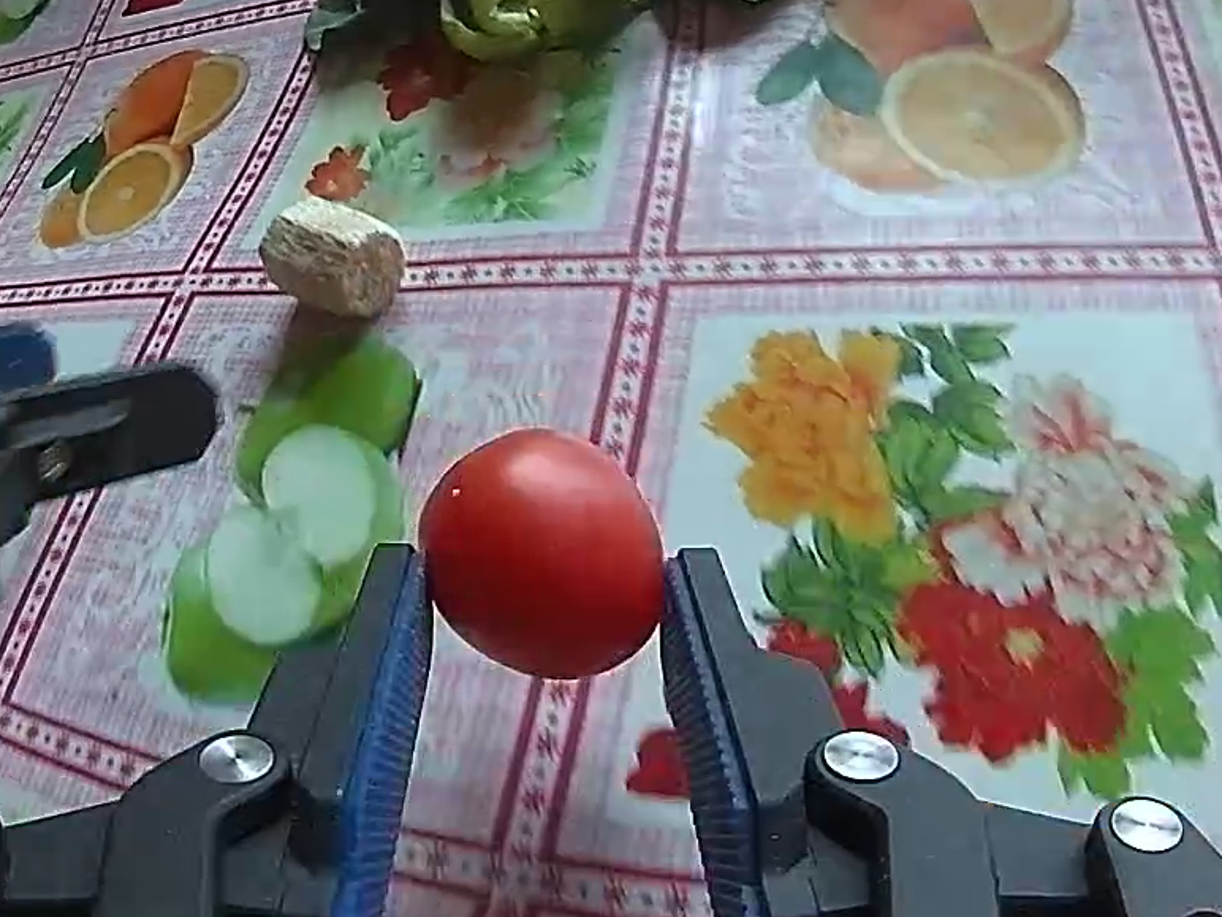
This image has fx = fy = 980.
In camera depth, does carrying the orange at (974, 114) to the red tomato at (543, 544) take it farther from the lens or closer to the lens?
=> Closer
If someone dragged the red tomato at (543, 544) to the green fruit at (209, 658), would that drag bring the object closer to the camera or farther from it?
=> Farther
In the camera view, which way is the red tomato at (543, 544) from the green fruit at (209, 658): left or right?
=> Right
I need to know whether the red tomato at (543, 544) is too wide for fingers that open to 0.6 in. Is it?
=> Yes
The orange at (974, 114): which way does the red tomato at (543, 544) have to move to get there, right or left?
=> Right
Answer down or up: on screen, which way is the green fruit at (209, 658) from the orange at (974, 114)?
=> Down
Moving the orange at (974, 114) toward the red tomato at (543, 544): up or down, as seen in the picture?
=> Down
